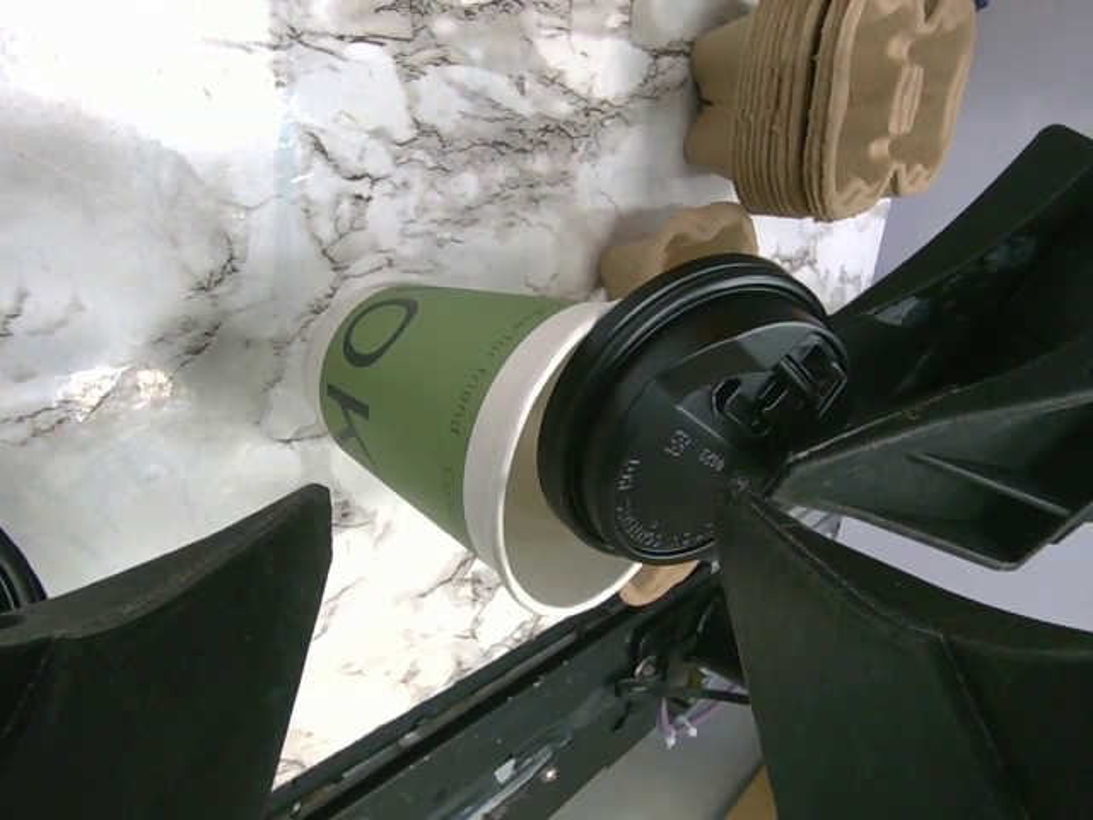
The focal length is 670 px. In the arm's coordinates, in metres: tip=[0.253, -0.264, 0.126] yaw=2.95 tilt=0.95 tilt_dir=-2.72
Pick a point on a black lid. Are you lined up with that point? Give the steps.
Black lid: at (711, 371)
Spot straight below the gripper: (433, 462)
Error right in the image ≈ 0.035 m
Error up in the image ≈ 0.027 m
Image right, in the arm's axes = (cos(yaw), sin(yaw)) = (cos(2.95), sin(2.95)) = (-0.982, 0.190)
Image up, in the arm's axes = (-sin(yaw), cos(yaw)) = (-0.190, -0.982)
Move = error right × image right + error up × image up = 0.035 × (-0.982, 0.190) + 0.027 × (-0.190, -0.982) = (-0.040, -0.020) m
Target = tip + move = (0.253, -0.264) + (-0.040, -0.020) = (0.213, -0.284) m
Length of the move = √((-0.040)² + (-0.020)²) = 0.045 m
Lined up (within 0.02 m)? 0.045 ≥ 0.02, so no
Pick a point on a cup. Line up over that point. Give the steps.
Cup: at (431, 376)
Spot straight below the gripper: (433, 462)
Error right in the image ≈ 0.006 m
Error up in the image ≈ 0.021 m
Image right, in the arm's axes = (cos(yaw), sin(yaw)) = (cos(2.95), sin(2.95)) = (-0.982, 0.190)
Image up, in the arm's axes = (-sin(yaw), cos(yaw)) = (-0.190, -0.982)
Move = error right × image right + error up × image up = 0.006 × (-0.982, 0.190) + 0.021 × (-0.190, -0.982) = (-0.010, -0.019) m
Target = tip + move = (0.253, -0.264) + (-0.010, -0.019) = (0.243, -0.283) m
Length of the move = √((-0.010)² + (-0.019)²) = 0.021 m
Lined up to begin with (within 0.02 m)? 0.021 ≥ 0.02, so no
